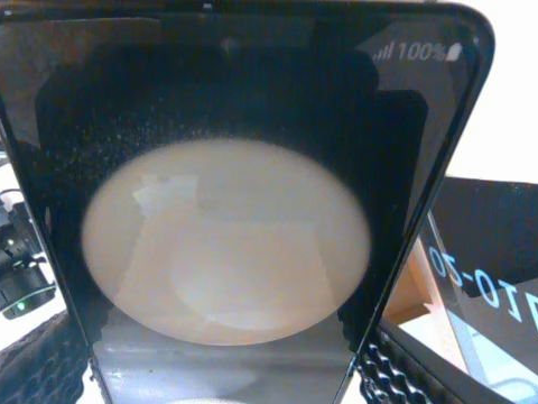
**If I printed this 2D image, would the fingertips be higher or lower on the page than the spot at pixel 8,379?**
higher

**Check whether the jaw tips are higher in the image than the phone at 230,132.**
no

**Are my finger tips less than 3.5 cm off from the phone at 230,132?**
no

